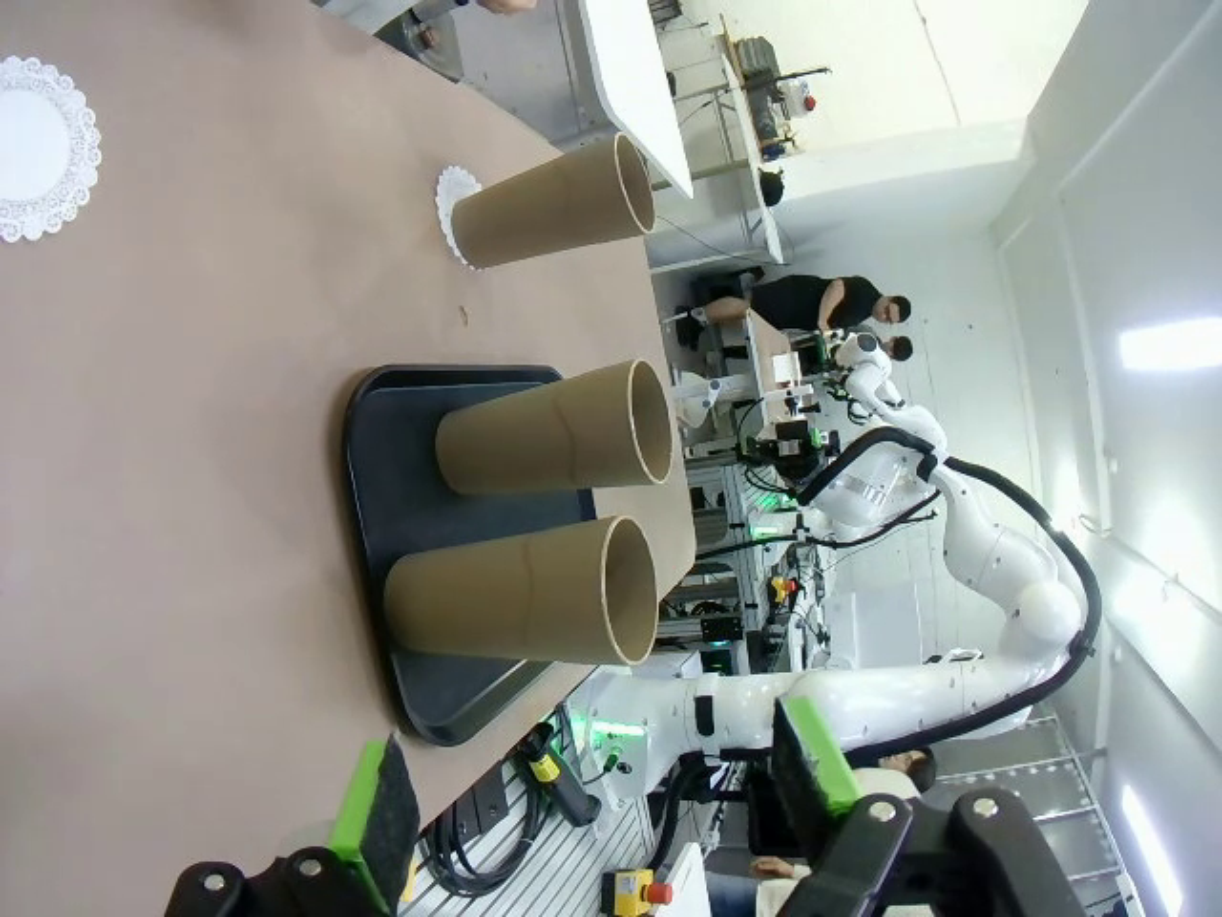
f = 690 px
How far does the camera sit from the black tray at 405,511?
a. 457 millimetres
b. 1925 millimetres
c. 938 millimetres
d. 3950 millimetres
a
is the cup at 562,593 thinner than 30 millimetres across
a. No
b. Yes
a
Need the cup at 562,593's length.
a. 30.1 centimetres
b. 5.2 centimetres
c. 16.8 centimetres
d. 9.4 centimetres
c
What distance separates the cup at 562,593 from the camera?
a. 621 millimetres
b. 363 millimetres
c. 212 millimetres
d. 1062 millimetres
b
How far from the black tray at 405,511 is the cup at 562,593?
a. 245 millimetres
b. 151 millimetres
b
